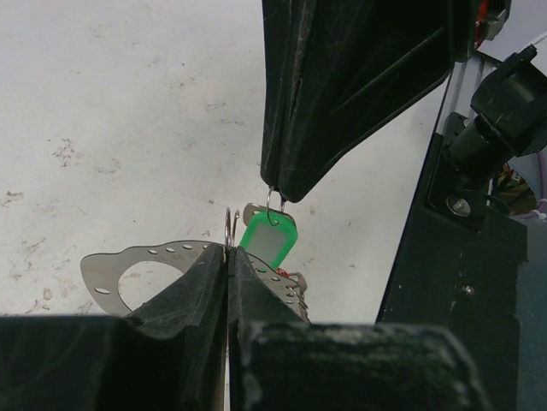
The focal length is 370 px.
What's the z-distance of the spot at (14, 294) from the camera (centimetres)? 27.7 centimetres
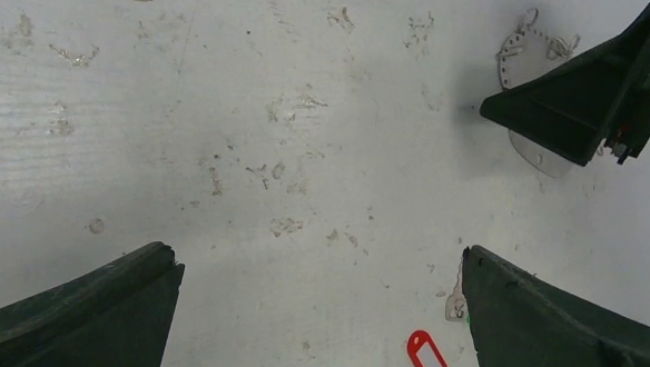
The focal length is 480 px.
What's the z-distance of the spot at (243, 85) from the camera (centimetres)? 26.5 centimetres
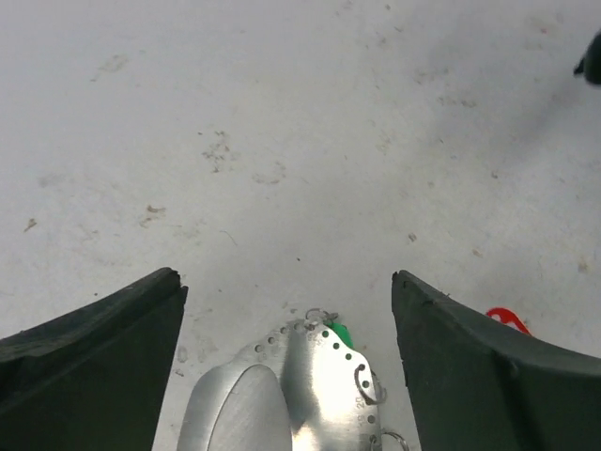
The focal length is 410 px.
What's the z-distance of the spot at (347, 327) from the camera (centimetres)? 25.7 centimetres
